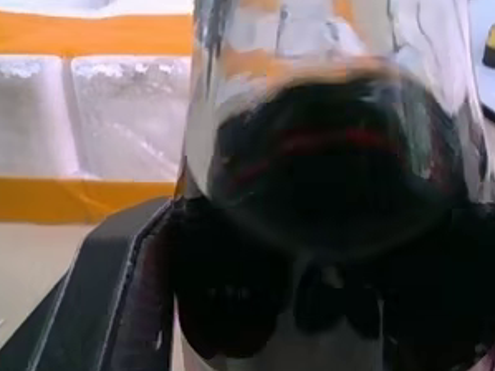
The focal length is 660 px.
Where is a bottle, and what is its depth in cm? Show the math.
Location: (341, 332)
Edge pixels: (181, 183), (494, 180)
Apparent size = √((494 - 181)² + (183 - 180)²) = 313 px
True size ≈ 4.1 cm
Depth = focal length × true size / apparent size = 660 × 4.1 / 313 = 8.6 cm
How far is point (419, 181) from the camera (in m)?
0.08
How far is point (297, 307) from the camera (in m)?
0.08
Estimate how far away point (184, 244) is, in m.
0.09
